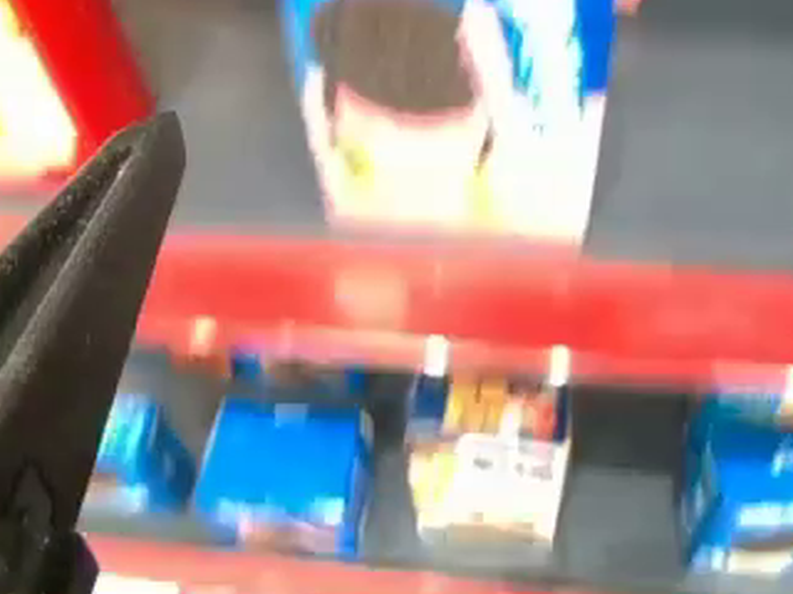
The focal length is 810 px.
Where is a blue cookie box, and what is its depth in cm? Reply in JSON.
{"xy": [288, 459], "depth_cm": 60.5}
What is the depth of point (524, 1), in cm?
22.7
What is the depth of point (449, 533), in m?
0.634
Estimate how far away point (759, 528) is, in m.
0.546
